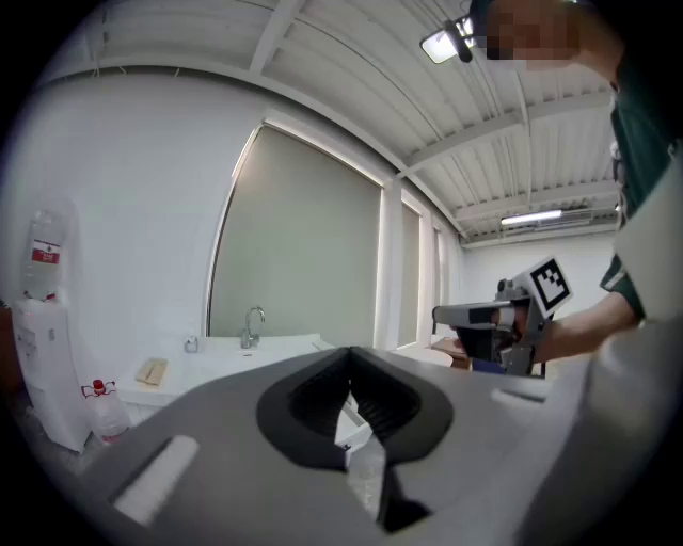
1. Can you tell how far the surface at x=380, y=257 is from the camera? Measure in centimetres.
183.4cm.
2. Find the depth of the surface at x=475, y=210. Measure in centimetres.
246.6cm.
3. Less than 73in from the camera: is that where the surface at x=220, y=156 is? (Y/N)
Y.
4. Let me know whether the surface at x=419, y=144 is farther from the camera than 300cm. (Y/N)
N.
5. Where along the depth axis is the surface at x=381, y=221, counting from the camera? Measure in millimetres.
1894mm.
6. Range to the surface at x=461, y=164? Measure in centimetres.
168.3cm.
